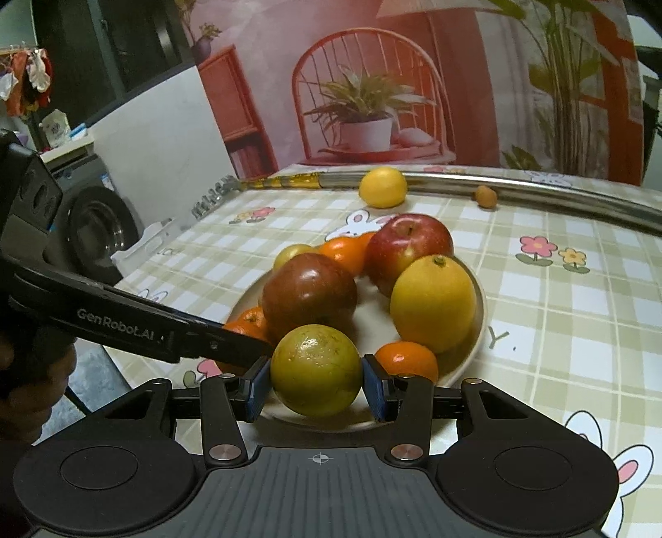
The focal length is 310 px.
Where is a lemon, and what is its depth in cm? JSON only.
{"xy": [382, 187], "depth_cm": 36.6}
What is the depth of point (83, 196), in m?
1.057
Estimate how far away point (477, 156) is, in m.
0.615
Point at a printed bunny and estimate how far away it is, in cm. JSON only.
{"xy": [359, 223], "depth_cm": 37.6}
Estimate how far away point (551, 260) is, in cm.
22.9
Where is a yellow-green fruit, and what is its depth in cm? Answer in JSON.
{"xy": [315, 363], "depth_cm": 12.0}
